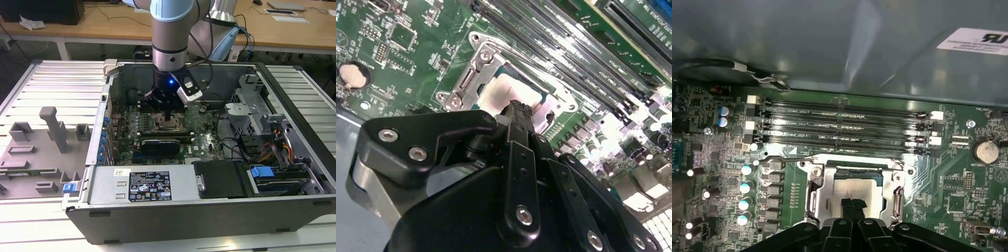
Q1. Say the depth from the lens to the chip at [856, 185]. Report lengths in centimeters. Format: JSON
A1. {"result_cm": 17.3}

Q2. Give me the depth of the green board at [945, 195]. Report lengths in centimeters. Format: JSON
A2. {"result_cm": 18.5}

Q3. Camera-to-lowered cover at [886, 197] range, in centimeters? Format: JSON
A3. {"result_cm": 17.5}

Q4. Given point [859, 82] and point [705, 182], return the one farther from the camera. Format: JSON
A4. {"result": "point [705, 182]"}

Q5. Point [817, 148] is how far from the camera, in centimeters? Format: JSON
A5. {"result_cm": 17.9}

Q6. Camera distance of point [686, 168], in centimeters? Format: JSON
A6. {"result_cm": 17.5}

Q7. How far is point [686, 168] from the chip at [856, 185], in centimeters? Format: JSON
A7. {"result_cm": 14.5}

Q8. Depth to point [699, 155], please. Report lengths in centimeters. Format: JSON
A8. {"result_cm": 17.6}

